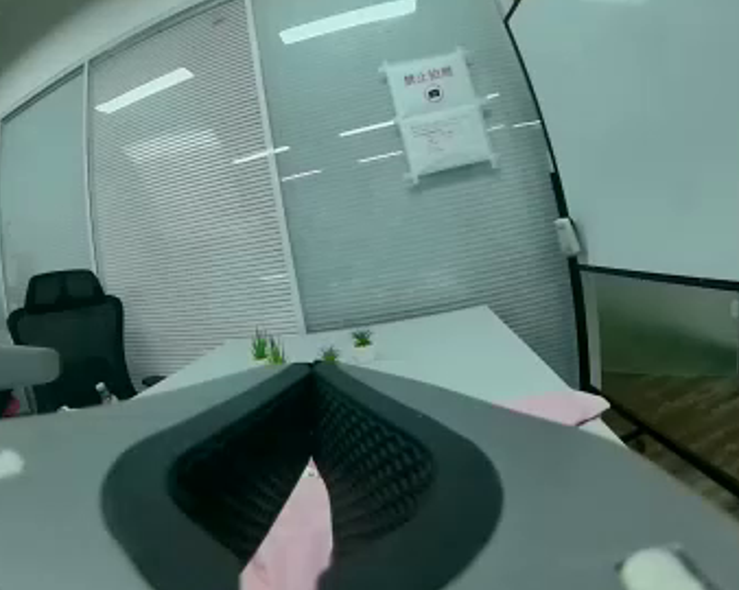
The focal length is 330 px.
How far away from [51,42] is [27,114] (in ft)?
1.772

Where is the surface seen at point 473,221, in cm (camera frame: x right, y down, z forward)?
(39.2, -26.0, 120.7)

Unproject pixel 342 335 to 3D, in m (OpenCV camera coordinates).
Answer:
(-0.094, 0.144, 1.186)

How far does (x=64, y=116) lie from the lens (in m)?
1.253

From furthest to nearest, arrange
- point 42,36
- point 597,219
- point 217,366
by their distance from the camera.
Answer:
point 42,36
point 217,366
point 597,219

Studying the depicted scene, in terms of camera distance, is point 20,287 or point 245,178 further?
point 20,287

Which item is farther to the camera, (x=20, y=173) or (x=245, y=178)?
(x=20, y=173)

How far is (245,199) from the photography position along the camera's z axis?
1250 millimetres

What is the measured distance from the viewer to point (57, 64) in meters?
1.177

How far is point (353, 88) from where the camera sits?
1131mm

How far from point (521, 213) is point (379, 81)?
2.460ft

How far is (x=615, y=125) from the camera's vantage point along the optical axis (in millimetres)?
666

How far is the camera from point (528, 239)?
1204mm

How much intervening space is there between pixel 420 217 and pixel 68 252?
1.873m

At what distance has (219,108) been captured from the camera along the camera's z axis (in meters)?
1.180

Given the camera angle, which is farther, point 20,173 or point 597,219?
point 20,173

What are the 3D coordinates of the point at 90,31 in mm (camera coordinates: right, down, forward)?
(-1670, -1495, 1123)

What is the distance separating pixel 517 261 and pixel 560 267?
0.590 feet

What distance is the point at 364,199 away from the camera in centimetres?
122.1

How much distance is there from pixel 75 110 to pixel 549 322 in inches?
103.49

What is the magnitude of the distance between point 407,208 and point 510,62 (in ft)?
2.397

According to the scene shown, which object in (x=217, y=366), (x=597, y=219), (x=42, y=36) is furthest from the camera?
(x=42, y=36)

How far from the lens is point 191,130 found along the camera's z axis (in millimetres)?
1208
